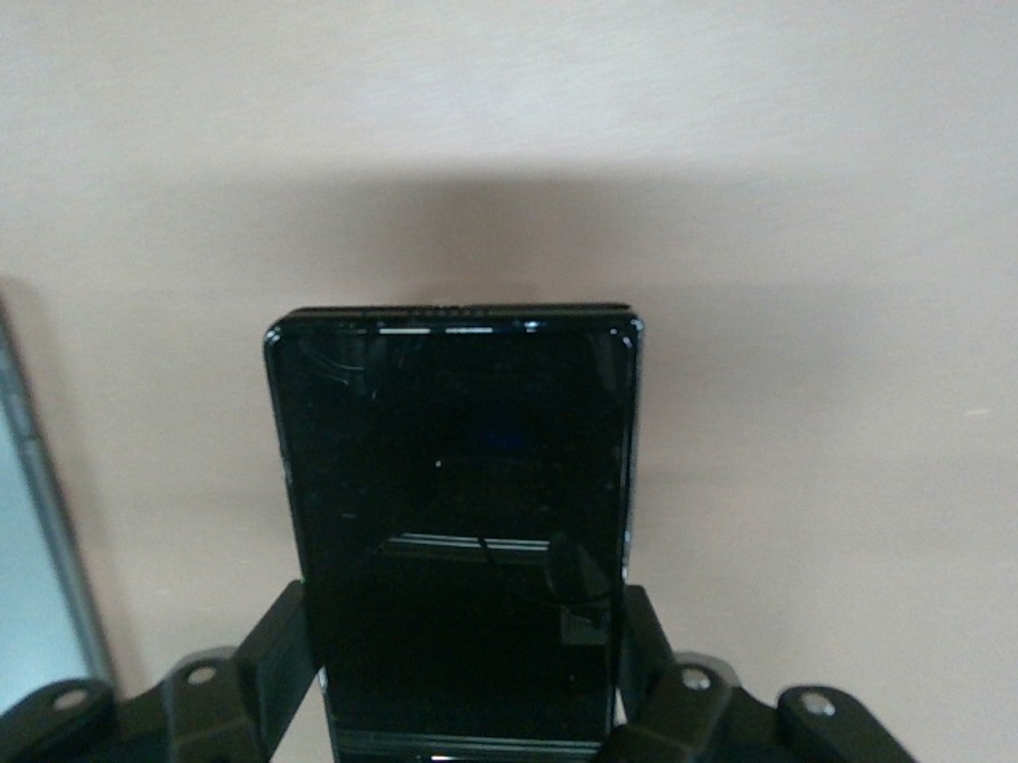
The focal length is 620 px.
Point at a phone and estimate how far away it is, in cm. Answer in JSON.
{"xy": [457, 437], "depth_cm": 11.9}
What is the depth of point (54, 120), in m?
0.169
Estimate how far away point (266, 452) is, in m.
0.202
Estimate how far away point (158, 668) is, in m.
0.236
